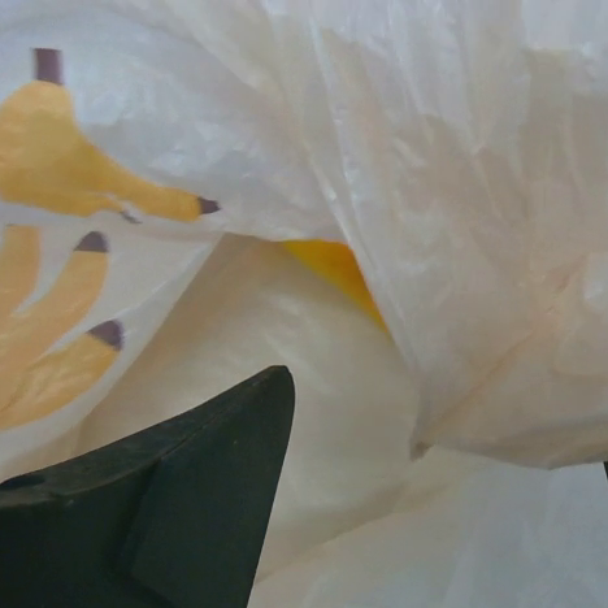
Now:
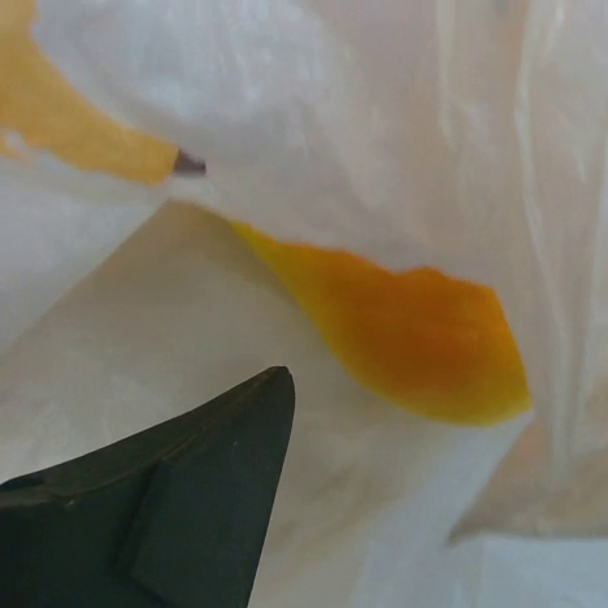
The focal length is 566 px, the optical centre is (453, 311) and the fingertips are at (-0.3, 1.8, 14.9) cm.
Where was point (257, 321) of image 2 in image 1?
[332, 337]
